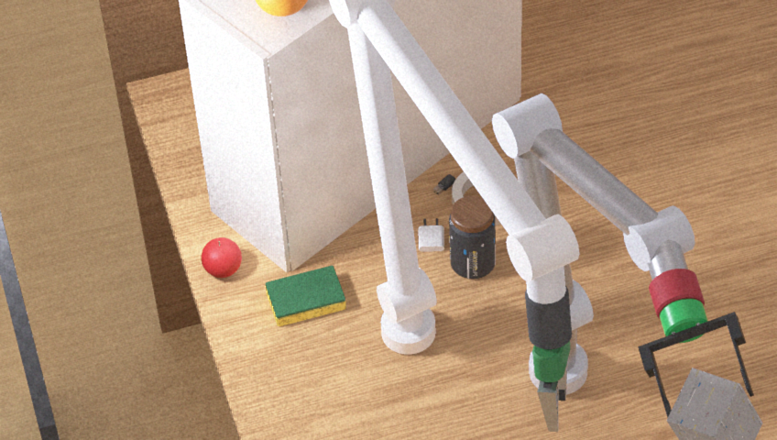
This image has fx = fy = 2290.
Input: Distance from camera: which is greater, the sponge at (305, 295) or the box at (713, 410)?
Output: The sponge lies farther out.
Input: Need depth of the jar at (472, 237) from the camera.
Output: About 3.45 m from the camera.
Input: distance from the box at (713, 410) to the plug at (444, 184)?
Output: My estimate is 0.88 m.
